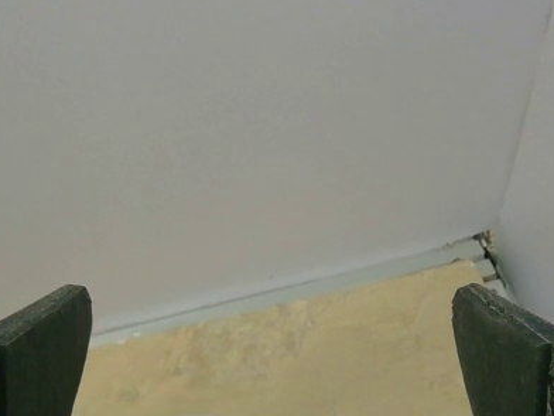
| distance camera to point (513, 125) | 61cm |
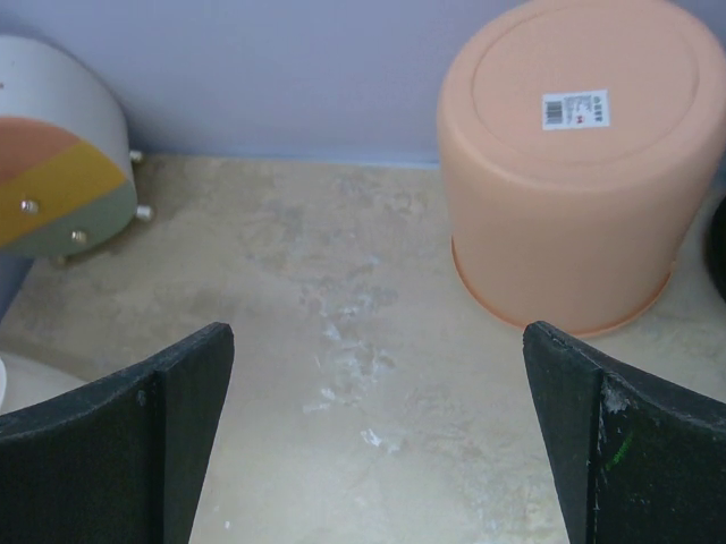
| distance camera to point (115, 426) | 8cm |
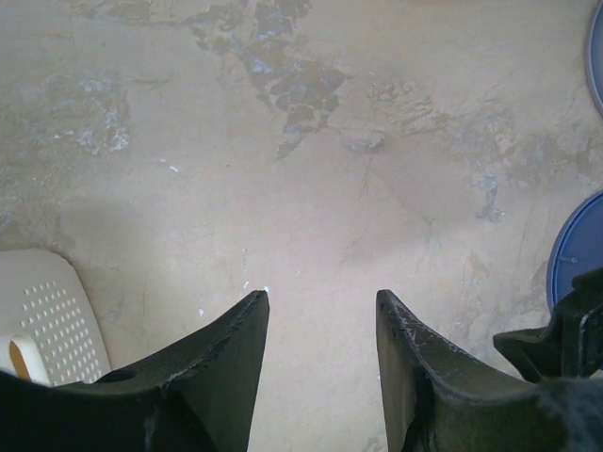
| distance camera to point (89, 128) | 43cm |
